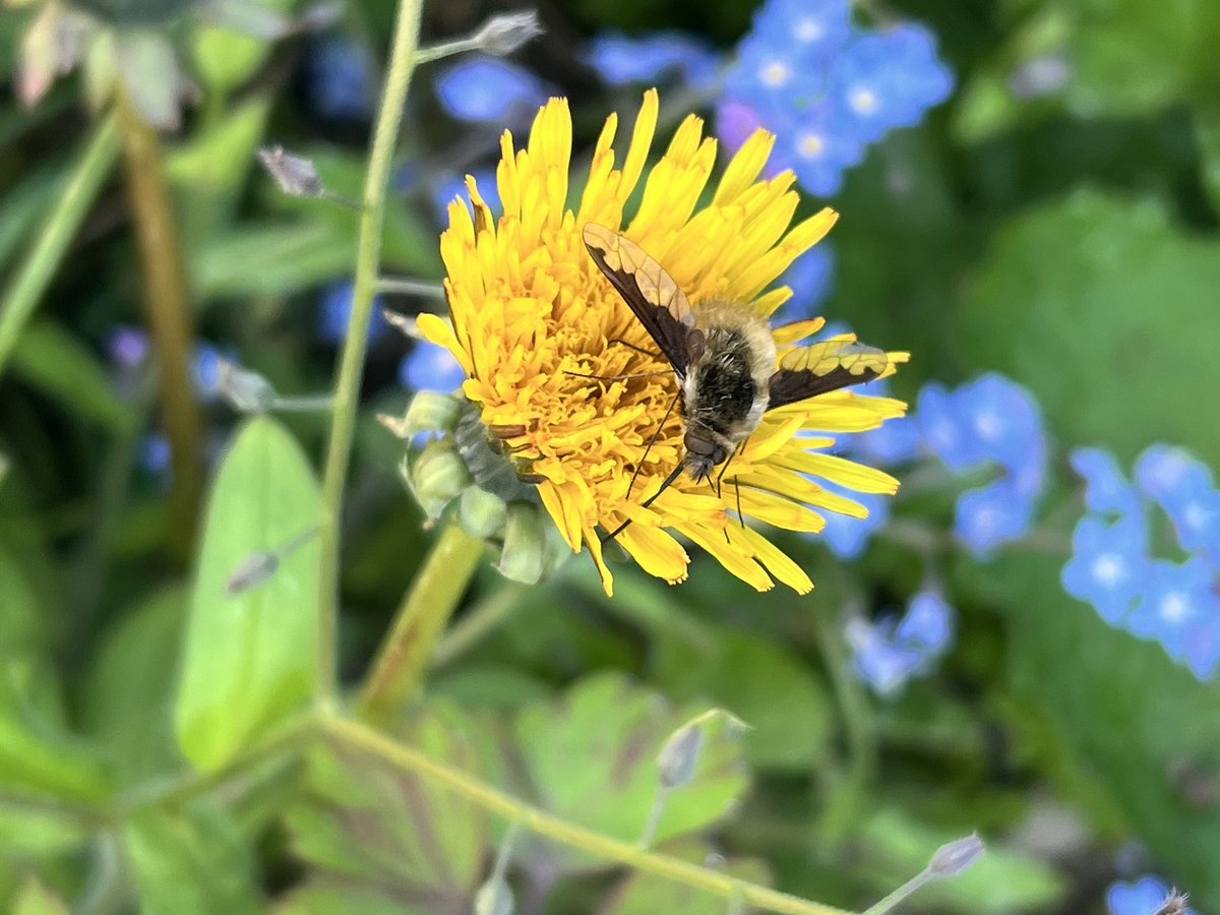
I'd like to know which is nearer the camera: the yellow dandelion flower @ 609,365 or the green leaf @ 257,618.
yellow dandelion flower
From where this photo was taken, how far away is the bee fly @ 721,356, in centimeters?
11.4
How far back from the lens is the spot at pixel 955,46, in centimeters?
21.4
